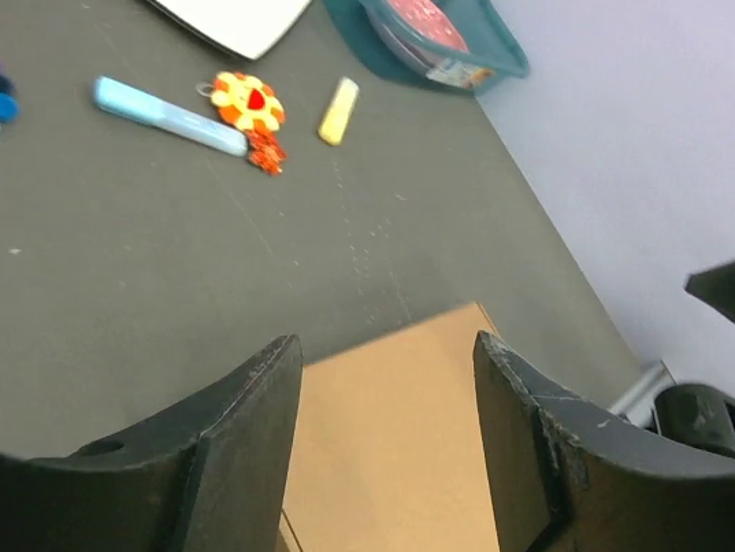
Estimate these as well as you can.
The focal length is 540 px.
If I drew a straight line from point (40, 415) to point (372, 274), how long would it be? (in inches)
11.3 in
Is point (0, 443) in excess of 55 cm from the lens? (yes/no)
no
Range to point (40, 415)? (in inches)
11.0 in
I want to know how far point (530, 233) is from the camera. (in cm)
74.3 cm
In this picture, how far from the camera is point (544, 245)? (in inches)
29.5 in
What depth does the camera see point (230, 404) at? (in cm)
9.4 cm
